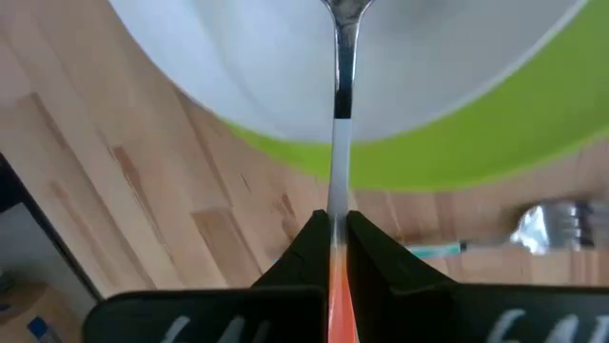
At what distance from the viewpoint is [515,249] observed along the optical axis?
0.536ft

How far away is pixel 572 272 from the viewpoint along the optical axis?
0.159 m

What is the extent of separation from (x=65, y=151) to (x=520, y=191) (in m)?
0.319

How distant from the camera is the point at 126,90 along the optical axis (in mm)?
201

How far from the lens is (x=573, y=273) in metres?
0.159

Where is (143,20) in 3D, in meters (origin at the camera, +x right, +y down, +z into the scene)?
(-0.061, -0.055, 0.112)

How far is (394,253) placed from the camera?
72mm

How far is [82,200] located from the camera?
0.881ft

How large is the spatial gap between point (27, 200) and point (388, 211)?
1.145ft

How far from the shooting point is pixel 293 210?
0.199m

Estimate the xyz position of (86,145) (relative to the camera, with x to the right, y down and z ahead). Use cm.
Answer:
(-17.4, -2.1, 23.6)

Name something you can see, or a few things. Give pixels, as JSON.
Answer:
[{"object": "spoon", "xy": [341, 86]}]

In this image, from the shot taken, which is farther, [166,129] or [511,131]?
[166,129]

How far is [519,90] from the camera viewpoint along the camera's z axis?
13.0 cm

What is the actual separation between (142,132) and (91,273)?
205 millimetres

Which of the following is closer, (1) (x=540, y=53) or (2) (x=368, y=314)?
(2) (x=368, y=314)

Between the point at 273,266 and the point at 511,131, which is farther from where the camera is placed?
the point at 511,131

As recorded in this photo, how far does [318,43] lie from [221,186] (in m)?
0.116
